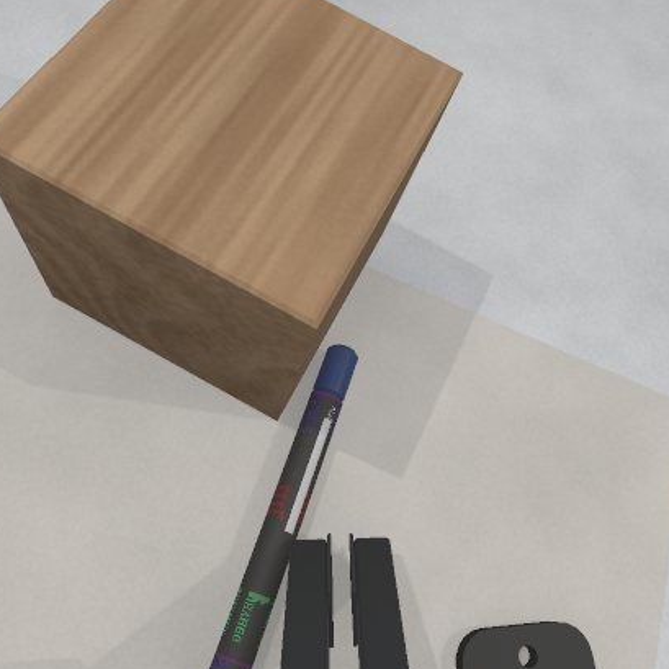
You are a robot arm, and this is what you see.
The image puts the block at pixel (215,164) at a depth of 9.6 cm.
The depth of the point at (347,334) is 15.2 cm.
Looking through the camera, the point at (624,255) is about 17.6 cm away.
